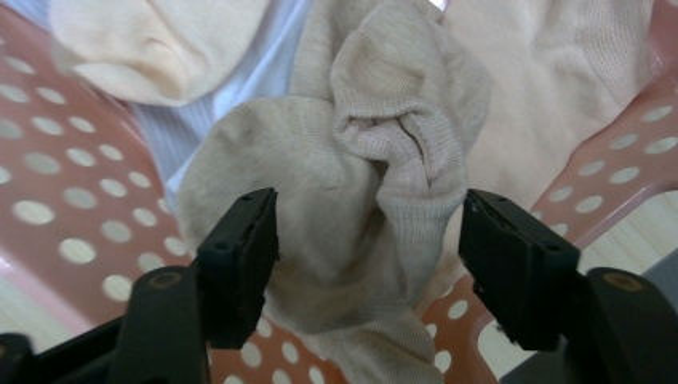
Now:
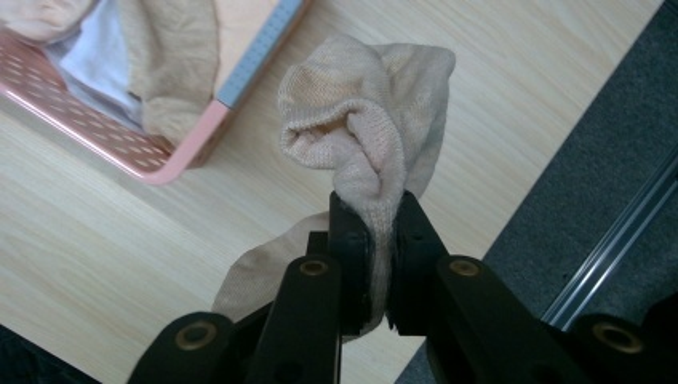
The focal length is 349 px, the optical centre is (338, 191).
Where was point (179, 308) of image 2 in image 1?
out of view
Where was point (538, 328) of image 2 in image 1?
on the gripper
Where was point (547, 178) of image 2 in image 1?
hidden
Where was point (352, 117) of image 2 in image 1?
moved
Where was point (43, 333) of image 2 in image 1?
out of view
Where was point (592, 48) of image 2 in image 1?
out of view
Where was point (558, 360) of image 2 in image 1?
on the gripper
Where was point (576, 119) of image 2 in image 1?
out of view
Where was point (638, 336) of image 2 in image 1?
on the gripper
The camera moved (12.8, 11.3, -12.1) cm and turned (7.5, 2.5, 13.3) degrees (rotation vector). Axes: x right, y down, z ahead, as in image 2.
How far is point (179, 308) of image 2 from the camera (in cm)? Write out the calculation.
In image 1: out of view, so can't triangulate
Depth ≈ 29.6 cm
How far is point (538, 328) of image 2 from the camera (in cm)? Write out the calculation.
In image 1: it moves with the camera, so can't triangulate
Depth ≈ 5.4 cm
